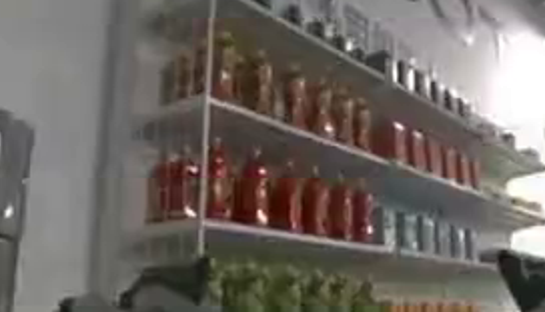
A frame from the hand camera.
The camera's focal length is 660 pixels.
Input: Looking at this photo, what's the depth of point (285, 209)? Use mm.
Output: 1742 millimetres, roughly.
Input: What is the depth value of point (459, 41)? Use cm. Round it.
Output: Roughly 315 centimetres.
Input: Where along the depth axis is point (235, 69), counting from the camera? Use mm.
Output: 1658 millimetres, roughly.
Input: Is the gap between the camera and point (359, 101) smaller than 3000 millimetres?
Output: Yes.
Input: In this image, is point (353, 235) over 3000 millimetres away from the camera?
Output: No.
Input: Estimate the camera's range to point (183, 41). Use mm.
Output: I'd say 1723 millimetres.
